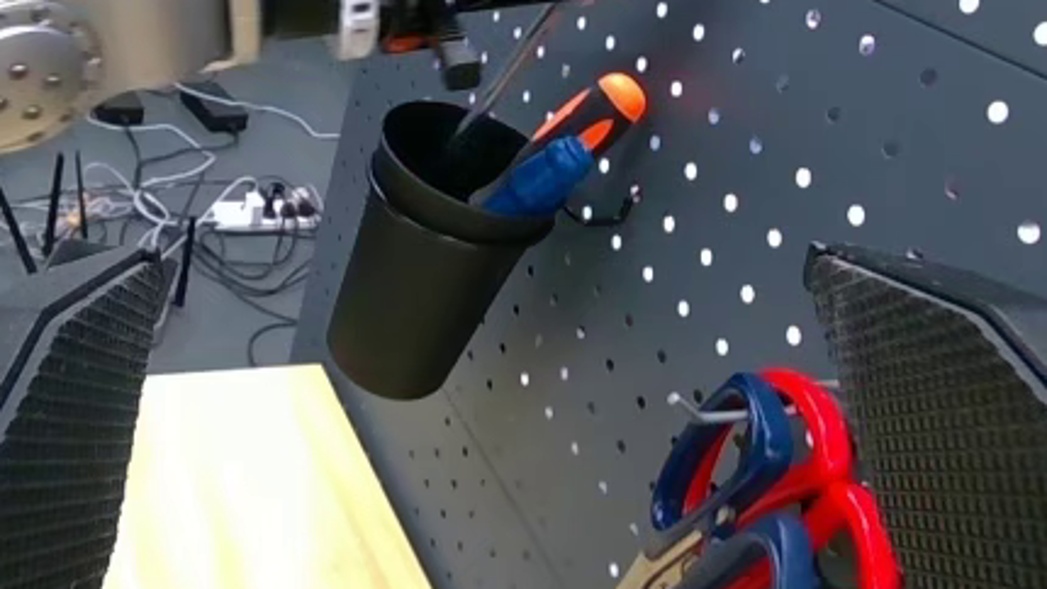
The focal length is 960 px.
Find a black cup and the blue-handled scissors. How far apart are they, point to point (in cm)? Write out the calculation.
Black cup: at (434, 259), depth ≈ 35.4 cm
Blue-handled scissors: at (717, 492), depth ≈ 27.9 cm
Offset in the image plane ≈ 10.1 cm
Depth offset = 35.4 − 27.9 = 7.5 cm
Straight-line distance = √(offset in the image plane² + depth offset²) = √(10.1² + 7.5²) = 12.6 cm
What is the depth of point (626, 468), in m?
0.373
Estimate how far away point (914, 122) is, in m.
0.262
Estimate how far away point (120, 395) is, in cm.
9.1
